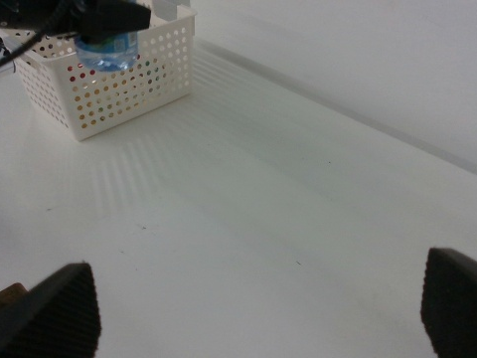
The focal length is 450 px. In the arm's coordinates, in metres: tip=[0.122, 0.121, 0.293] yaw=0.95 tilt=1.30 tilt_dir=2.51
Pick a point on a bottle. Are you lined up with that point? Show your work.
Bottle: pixel (109, 50)
Going straight down, the gripper lands: below the image
Offset right in the image ≈ -0.140 m
Offset up in the image ≈ 0.364 m
Image right, in the arm's axes = (cos(yaw), sin(yaw)) = (cos(0.95), sin(0.95)) = (0.582, 0.813)
Image up, in the arm's axes = (-sin(yaw), cos(yaw)) = (-0.813, 0.582)
Move = offset right × image right + offset up × image up = -0.140 × (0.582, 0.813) + 0.364 × (-0.813, 0.582) = (-0.377, 0.098) m
Target = tip + move = (0.122, 0.121) + (-0.377, 0.098) = (-0.255, 0.219) m
Distance to move = √((-0.377)² + 0.098²) = 0.390 m
Lined up (within 0.02 m)? 0.390 ≥ 0.02, so no
